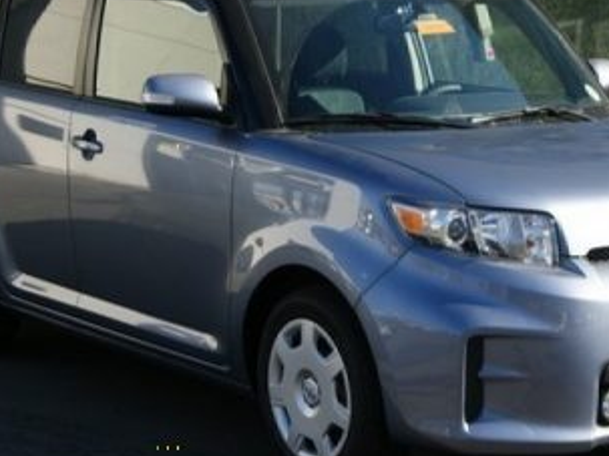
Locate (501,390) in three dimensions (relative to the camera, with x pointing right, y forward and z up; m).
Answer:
(0.59, 5.69, -0.49)

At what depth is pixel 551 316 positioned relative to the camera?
5.59m

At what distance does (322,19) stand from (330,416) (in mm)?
1544

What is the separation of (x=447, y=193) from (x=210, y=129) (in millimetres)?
1182

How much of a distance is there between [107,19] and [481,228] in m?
2.28

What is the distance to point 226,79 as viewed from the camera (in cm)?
666

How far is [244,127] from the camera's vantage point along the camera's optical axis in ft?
21.4

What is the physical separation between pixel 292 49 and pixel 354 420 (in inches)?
57.4

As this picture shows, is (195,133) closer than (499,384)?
No

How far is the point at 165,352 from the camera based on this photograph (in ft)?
22.7

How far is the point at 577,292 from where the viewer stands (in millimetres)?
5604

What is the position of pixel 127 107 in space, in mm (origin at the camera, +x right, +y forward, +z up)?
(-658, 7142, 449)

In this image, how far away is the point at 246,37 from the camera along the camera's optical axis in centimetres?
669

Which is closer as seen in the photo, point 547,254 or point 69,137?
point 547,254

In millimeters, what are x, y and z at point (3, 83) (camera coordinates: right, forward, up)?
(-1250, 7988, 601)

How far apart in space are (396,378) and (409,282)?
0.98ft

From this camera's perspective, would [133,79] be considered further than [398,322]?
Yes

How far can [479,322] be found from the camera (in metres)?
5.60

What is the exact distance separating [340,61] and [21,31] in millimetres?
1807

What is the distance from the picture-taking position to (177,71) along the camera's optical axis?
695 cm

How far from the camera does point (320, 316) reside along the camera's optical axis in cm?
603
